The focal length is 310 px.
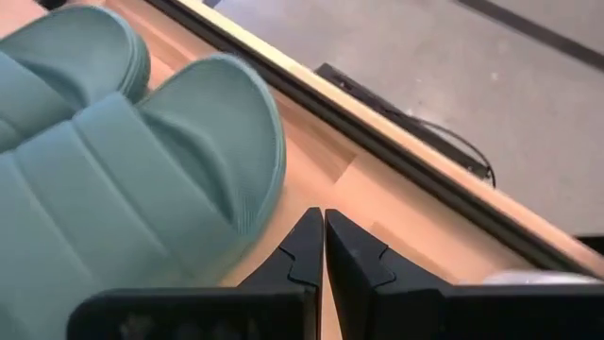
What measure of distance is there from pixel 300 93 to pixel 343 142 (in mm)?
75

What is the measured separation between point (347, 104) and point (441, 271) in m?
0.191

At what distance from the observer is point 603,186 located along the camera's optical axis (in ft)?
3.664

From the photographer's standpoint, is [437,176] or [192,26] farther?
[192,26]

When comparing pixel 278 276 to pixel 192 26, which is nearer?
pixel 278 276

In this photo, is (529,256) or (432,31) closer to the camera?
(529,256)

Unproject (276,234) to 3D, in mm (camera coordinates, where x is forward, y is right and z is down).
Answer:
(315, -24, 66)

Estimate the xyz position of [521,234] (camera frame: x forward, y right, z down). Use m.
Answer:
(0.284, 0.207, 0.060)

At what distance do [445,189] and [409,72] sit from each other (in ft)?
3.717

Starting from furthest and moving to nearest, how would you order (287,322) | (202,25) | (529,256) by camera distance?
(202,25)
(529,256)
(287,322)

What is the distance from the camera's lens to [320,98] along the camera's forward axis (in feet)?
1.109

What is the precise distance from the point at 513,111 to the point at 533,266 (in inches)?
46.43

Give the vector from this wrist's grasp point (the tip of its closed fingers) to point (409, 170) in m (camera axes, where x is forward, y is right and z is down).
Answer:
(0.204, 0.100, -0.018)

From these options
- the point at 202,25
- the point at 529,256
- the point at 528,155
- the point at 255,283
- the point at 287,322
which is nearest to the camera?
the point at 287,322

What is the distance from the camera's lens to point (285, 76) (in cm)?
35.1

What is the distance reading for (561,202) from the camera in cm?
110.6

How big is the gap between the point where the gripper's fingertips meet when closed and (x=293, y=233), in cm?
2.8

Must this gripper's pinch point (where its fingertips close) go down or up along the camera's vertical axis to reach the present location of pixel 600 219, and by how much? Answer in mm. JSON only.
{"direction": "down", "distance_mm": 157}

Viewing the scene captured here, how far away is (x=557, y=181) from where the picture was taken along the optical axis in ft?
3.708

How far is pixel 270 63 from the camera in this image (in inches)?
13.99

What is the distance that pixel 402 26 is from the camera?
137.3 cm

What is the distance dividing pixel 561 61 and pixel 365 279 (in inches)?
66.59

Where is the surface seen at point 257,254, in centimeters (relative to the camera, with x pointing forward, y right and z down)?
(31.1, -4.4, 8.5)

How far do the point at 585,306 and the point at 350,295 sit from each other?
0.046 m

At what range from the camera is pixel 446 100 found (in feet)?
4.111

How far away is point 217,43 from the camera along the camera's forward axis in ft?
1.237

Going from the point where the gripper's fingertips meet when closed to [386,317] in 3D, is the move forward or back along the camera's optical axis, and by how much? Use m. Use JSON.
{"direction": "back", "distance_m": 0.058}
